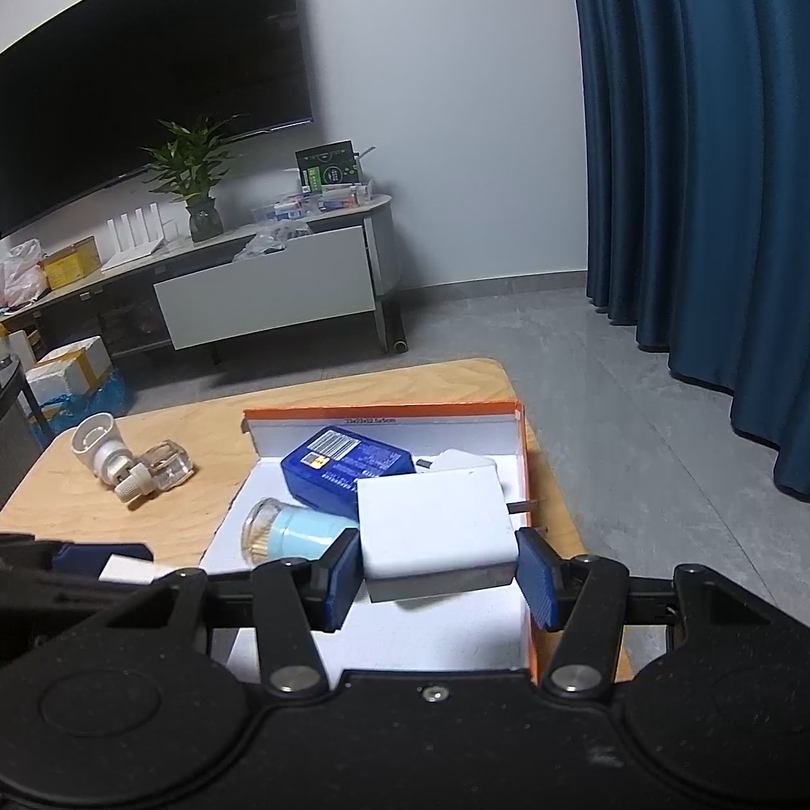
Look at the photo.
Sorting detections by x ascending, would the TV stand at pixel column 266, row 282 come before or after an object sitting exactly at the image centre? before
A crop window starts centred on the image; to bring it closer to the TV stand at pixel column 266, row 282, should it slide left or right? left
